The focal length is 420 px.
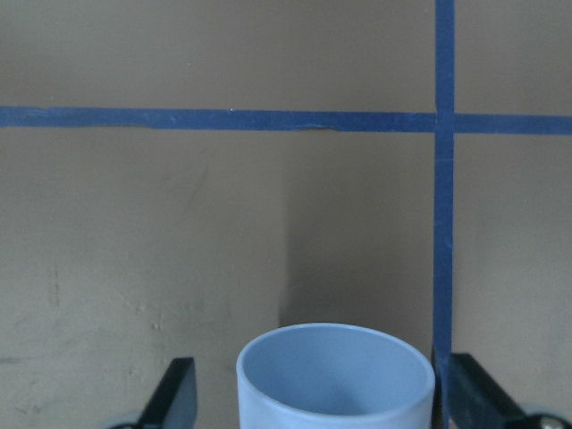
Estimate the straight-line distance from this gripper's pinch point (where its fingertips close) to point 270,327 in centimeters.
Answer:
5.1

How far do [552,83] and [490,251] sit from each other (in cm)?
9.1

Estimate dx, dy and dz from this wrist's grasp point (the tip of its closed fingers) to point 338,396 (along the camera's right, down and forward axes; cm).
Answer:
(1.2, 2.7, 3.5)

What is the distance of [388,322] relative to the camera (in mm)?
210

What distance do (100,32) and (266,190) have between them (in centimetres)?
10.9

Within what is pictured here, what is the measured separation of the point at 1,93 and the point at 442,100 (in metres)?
0.21

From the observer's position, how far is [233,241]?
0.20 m

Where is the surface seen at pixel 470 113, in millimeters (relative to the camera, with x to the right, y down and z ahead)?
(92, -52, 208)

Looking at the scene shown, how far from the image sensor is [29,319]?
0.20 meters

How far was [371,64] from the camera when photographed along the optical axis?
0.670ft

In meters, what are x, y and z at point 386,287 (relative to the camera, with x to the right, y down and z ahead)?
(0.050, 0.036, 0.209)

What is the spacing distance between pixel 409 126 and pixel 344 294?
0.295 ft

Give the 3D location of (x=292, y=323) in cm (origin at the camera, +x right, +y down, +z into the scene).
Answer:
(0.3, 5.4, 20.8)

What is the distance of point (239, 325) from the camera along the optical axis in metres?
0.21

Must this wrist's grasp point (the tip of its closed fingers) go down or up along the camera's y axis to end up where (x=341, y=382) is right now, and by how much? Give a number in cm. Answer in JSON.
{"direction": "down", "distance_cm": 2.1}

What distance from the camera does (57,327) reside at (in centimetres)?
20.2

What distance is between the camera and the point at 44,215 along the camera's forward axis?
0.20 metres

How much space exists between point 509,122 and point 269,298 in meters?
0.15

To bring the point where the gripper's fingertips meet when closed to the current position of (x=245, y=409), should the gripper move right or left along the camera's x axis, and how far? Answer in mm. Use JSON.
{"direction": "left", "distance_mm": 29}

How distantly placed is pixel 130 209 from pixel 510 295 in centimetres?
19.6

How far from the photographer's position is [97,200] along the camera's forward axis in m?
0.20

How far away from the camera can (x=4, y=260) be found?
20.0 centimetres
